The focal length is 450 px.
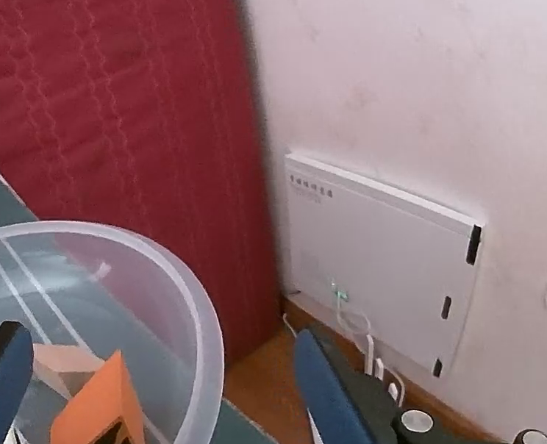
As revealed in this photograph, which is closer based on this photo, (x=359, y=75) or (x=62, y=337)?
(x=62, y=337)

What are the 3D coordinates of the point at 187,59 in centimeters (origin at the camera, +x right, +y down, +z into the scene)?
(-13.1, -26.4, 69.7)

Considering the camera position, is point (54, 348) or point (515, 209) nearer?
point (54, 348)

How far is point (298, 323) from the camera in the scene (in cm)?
107.6

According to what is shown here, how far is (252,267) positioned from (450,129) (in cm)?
51.7

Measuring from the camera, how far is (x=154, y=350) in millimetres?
205

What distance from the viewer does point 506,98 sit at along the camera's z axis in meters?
0.52

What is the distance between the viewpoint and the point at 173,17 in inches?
25.75

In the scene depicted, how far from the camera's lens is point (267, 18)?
29.03 inches

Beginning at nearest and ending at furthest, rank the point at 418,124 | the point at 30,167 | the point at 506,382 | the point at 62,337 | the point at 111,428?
the point at 111,428 → the point at 62,337 → the point at 30,167 → the point at 418,124 → the point at 506,382

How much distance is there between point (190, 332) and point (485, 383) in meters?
0.74

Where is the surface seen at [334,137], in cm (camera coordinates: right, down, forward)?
(10.8, -14.1, 76.7)

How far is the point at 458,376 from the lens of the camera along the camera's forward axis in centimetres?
77.4

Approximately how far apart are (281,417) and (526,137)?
2.435 feet

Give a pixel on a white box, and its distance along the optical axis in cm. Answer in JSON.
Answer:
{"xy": [381, 284], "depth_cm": 81.5}

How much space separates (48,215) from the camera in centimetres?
60.3

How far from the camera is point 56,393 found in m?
0.18

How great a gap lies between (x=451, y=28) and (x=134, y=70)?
45.9 centimetres
